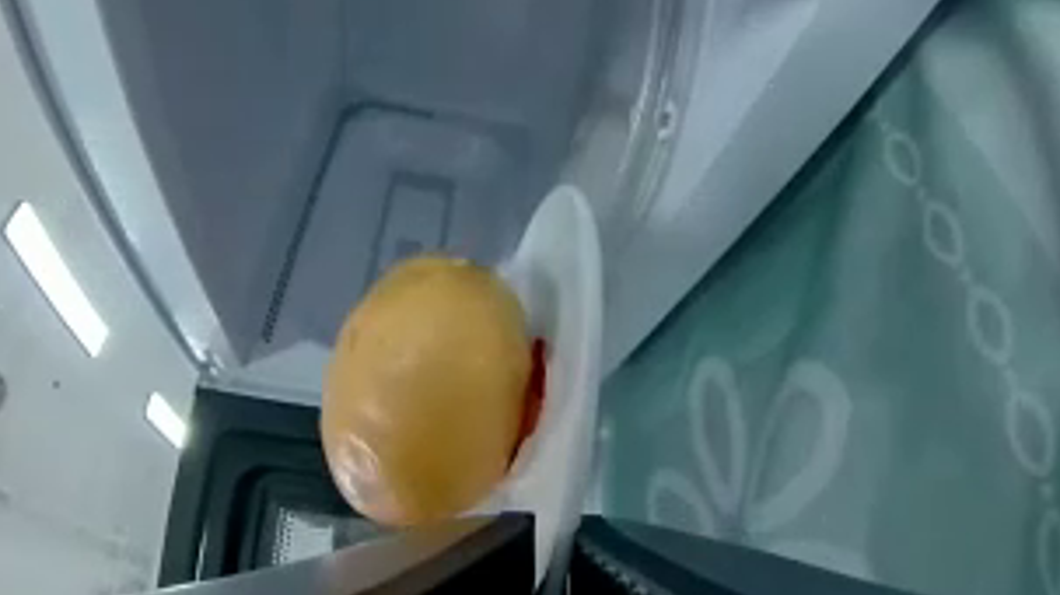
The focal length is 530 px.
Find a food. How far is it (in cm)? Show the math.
Position in the image: (428, 379)
Endpoints: (336, 347), (518, 437)
Apparent span = √((518 - 336)² + (437 - 347)²) = 203 px
True span ≈ 5.8 cm
Distance from the camera = focal length × true span / apparent span = 530 × 5.8 / 203 = 15.1 cm
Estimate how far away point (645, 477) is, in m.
0.257
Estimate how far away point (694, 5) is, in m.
0.165
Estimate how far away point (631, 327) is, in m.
0.242
